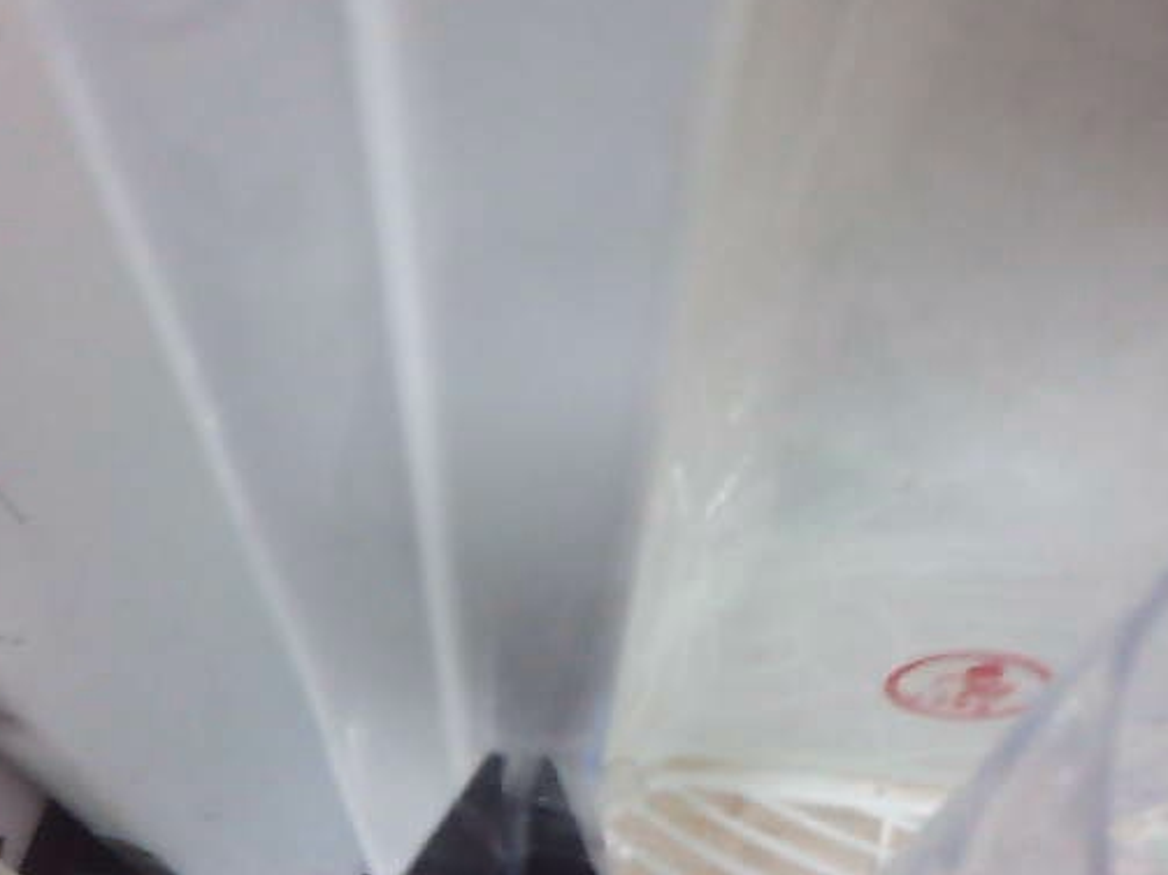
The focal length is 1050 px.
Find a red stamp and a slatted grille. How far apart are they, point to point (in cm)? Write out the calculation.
Red stamp: at (967, 683), depth ≈ 17.0 cm
Slatted grille: at (781, 832), depth ≈ 20.4 cm
Offset in the image plane ≈ 4.6 cm
Depth offset = 20.4 − 17.0 = 3.4 cm
Straight-line distance = √(offset in the image plane² + depth offset²) = √(4.6² + 3.4²) = 5.7 cm
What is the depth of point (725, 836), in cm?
20.4
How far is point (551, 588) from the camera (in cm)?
16.5
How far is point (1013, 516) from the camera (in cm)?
13.3
